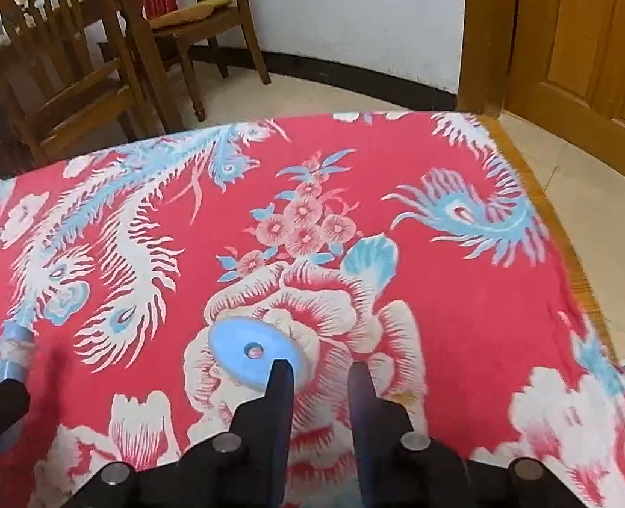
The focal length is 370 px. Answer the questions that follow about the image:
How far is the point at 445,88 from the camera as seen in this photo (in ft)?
3.842

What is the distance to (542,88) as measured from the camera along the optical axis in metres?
1.072

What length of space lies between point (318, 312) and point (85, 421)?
0.131 meters

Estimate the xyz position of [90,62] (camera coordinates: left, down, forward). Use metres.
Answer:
(0.585, -0.515, 0.752)

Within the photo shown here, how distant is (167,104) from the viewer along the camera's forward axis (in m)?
1.177

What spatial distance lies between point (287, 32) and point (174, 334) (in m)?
1.658

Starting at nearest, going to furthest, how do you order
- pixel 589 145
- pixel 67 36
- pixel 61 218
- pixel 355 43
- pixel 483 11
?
pixel 61 218 < pixel 67 36 < pixel 483 11 < pixel 589 145 < pixel 355 43

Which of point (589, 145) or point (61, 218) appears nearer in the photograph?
point (61, 218)

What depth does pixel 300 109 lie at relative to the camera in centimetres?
142.4

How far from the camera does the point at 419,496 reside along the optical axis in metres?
0.060

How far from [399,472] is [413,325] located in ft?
0.323

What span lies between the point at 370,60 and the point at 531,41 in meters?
0.636

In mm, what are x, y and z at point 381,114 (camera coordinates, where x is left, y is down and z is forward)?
(-56, -115, 286)

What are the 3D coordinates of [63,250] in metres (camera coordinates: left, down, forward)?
(0.184, -0.006, 0.229)

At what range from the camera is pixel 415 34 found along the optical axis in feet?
3.599

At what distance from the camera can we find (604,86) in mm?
878

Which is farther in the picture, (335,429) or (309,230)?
(309,230)

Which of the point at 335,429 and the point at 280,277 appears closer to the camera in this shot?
the point at 335,429

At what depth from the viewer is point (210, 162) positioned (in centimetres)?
26.8

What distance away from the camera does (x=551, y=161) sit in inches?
41.60

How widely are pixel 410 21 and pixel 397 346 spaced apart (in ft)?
4.208

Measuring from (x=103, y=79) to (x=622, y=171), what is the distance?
68.40 inches

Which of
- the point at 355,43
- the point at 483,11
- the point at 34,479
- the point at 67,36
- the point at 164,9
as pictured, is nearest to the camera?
the point at 34,479
